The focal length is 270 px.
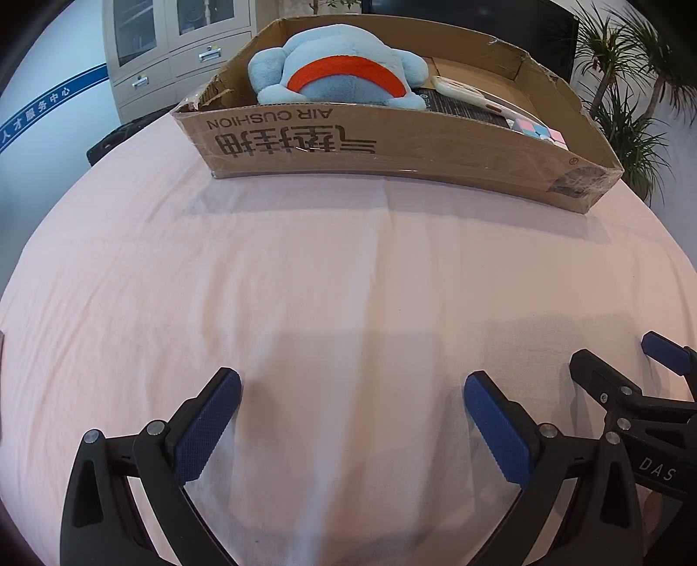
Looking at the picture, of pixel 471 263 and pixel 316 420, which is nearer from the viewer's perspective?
pixel 316 420

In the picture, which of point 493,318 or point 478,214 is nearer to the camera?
point 493,318

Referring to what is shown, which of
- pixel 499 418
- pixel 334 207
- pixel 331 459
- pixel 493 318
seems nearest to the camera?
pixel 499 418

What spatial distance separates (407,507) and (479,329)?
0.10 m

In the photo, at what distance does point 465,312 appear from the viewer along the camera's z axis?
0.446 feet

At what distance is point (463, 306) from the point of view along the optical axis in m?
0.14

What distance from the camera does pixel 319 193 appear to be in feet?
0.62

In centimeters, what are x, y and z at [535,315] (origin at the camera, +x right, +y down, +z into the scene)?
(11.1, 1.2, 13.2)

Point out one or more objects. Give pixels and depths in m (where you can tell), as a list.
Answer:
- pink tablecloth (348,270): 0.152 m
- cream phone case (461,89)
- shallow cardboard box (392,139)
- pastel puzzle cube (540,130): 0.175 m
- grey cabinet (174,47)
- red band (340,70)

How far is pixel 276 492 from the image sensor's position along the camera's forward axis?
0.302 feet

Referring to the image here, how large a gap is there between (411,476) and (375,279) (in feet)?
0.34

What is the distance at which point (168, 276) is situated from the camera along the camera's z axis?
0.509ft

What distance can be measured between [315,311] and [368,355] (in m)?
0.04

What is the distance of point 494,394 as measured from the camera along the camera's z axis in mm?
90

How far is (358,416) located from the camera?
0.371 ft

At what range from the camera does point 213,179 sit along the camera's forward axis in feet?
0.69

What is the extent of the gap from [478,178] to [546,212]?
7.4cm

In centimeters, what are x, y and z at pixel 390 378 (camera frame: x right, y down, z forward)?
(2.1, 3.9, 12.3)
